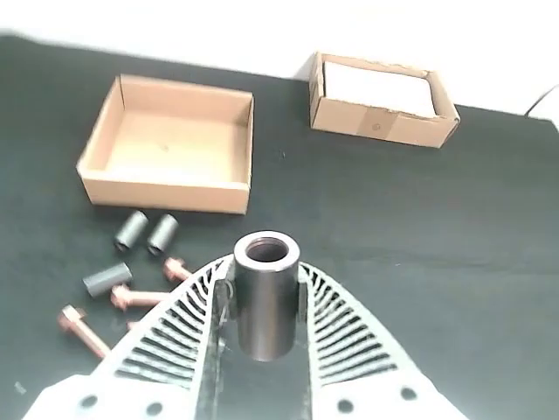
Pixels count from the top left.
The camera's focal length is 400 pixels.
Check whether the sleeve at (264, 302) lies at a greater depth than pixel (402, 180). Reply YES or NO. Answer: NO
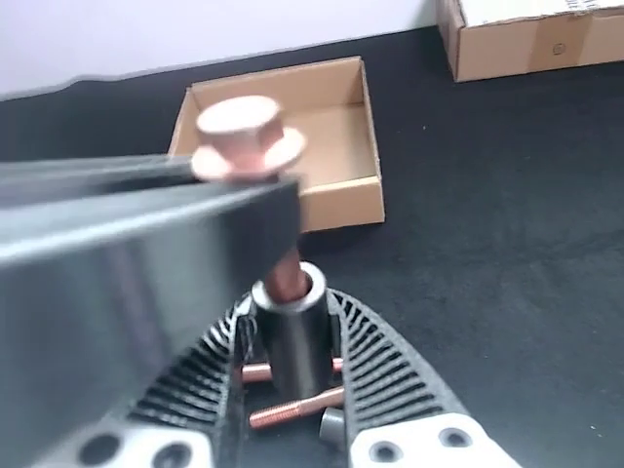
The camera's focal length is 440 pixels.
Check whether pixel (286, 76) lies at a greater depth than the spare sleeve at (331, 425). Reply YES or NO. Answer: YES
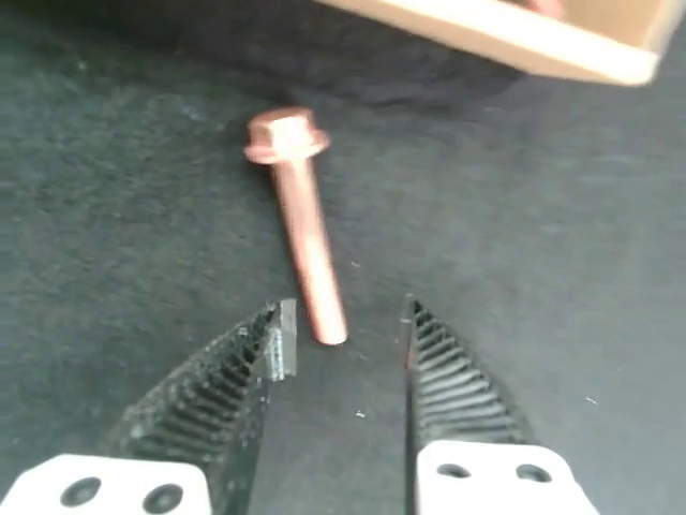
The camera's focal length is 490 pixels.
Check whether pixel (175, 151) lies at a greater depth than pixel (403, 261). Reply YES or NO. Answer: NO
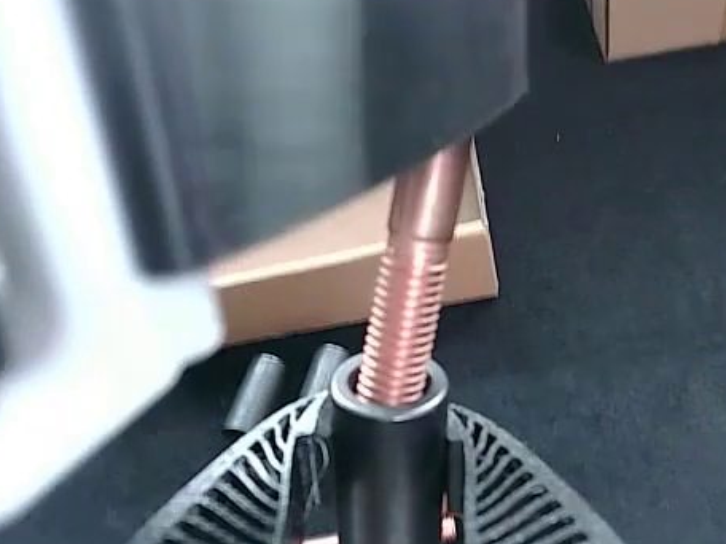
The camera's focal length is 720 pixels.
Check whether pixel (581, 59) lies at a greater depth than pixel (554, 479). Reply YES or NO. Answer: YES
